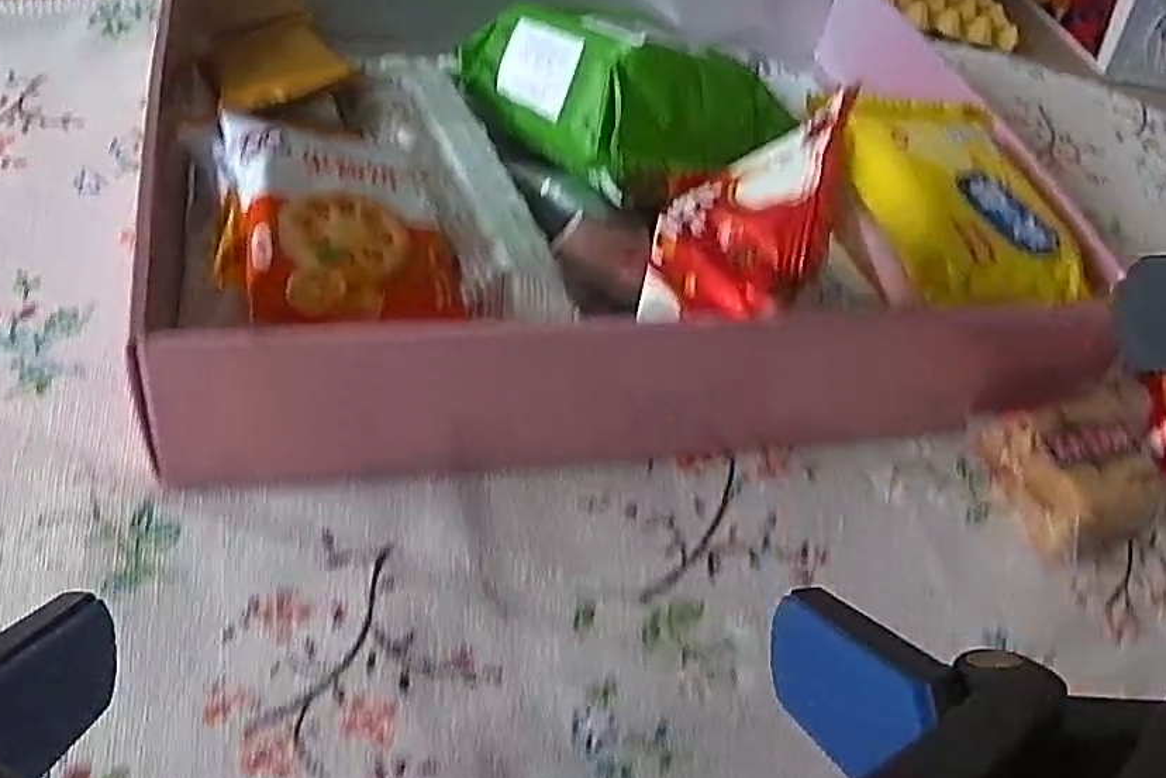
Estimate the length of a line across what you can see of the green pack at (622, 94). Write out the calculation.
True size: about 4.2 cm
Endpoints: (592, 191), (642, 33)
Size in the image = sqrt((642 - 592)^2 + (191 - 33)^2) = 166 px
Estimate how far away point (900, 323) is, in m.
0.22
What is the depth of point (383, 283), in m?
0.21
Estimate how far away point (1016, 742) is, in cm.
7.8
